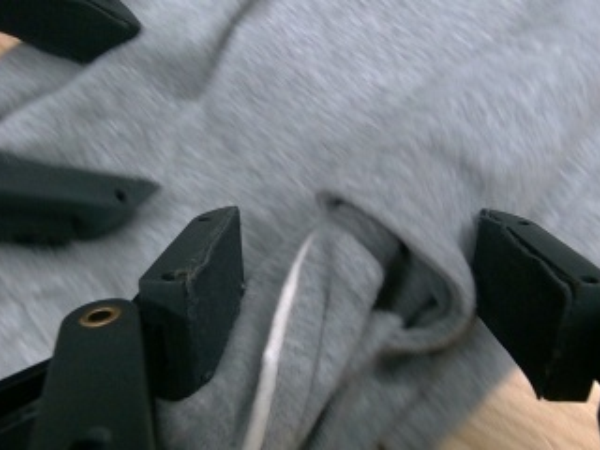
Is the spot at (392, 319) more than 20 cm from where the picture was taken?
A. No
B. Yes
A. No
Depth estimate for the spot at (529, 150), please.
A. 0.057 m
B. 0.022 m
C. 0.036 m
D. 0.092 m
D. 0.092 m
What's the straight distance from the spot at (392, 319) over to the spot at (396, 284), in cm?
0.8 cm.
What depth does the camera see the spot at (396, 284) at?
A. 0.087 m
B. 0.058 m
A. 0.087 m
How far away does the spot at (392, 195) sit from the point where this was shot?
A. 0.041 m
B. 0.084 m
B. 0.084 m
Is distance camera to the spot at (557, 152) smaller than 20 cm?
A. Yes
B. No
A. Yes
